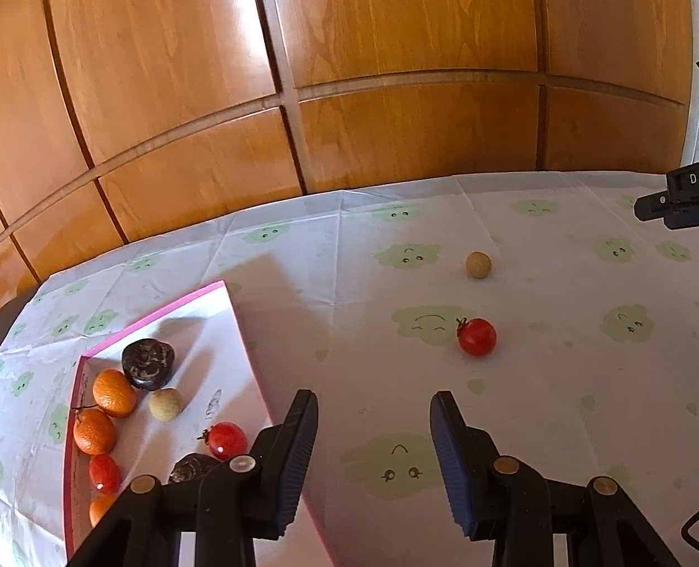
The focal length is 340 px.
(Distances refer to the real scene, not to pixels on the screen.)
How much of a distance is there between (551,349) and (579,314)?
0.053m

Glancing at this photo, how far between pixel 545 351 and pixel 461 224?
0.645 feet

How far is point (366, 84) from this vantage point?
42.6 cm

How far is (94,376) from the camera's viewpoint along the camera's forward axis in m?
0.278

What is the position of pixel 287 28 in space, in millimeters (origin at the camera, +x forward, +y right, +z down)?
(367, -91, -353)

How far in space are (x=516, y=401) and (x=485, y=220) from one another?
24.5cm

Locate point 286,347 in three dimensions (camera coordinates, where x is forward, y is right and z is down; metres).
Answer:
(0.277, -0.053, 0.053)

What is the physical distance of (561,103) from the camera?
0.413m

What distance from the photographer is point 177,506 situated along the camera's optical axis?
61mm

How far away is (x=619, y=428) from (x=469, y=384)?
4.63 inches

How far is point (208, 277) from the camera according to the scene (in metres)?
0.384

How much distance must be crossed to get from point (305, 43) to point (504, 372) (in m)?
0.463

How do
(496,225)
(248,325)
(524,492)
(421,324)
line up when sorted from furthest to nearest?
(496,225), (248,325), (421,324), (524,492)

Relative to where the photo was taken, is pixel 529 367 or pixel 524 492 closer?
pixel 524 492

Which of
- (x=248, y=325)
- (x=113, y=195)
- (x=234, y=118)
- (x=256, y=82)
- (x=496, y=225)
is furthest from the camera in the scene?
(x=113, y=195)

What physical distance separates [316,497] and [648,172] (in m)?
0.762

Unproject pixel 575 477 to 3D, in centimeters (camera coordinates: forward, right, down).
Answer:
(14.7, 13.5, 11.5)

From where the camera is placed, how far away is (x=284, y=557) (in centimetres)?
14.2

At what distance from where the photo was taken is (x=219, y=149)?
47.9 centimetres

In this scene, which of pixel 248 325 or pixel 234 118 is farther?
pixel 234 118

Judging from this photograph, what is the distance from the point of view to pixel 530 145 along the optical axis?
467 mm

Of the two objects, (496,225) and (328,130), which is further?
(328,130)

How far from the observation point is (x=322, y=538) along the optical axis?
0.132 m
